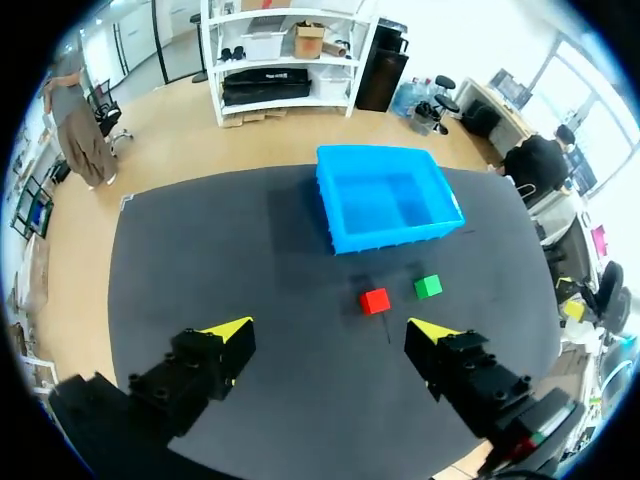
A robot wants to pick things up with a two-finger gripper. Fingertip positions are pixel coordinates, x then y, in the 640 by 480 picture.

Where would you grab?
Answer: [[366, 284], [374, 322]]

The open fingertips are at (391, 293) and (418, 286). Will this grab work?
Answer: No

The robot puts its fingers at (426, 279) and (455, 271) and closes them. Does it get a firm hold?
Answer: No

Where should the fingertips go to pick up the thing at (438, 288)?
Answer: [[414, 308], [432, 268]]

